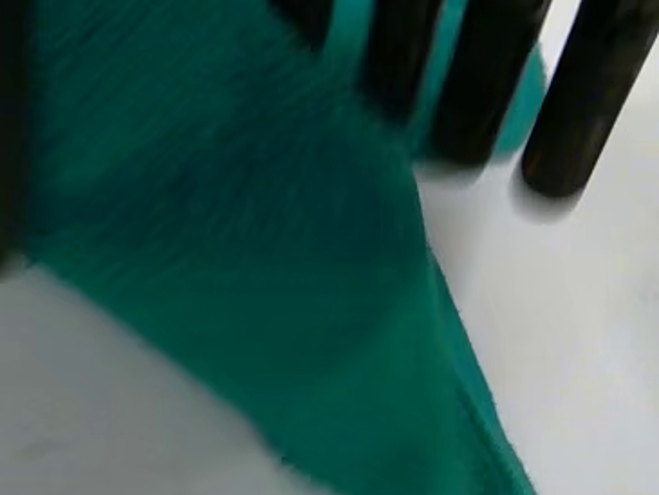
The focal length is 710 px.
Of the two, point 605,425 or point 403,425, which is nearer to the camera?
point 403,425

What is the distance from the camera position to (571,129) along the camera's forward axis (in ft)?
0.38

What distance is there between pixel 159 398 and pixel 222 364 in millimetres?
14

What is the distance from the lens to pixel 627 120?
29.5 centimetres

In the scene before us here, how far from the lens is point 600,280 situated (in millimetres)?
231

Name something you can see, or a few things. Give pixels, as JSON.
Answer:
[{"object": "green towel", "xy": [255, 237]}]

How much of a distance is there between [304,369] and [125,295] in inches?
1.55

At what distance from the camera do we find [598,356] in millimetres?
214

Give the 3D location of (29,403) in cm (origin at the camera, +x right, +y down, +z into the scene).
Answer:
(-5.4, 2.8, 12.6)

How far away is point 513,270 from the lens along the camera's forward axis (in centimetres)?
21.2

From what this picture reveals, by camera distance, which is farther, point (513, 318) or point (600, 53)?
point (513, 318)

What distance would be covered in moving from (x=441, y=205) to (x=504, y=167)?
1.49 inches

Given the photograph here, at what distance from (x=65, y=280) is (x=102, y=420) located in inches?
1.13

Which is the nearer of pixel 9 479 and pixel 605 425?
pixel 9 479

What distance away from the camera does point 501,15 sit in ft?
0.39

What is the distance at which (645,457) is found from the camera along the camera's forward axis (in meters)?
0.20

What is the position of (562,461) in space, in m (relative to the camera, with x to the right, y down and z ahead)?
(0.060, 0.056, 0.186)

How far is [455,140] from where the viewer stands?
0.430ft
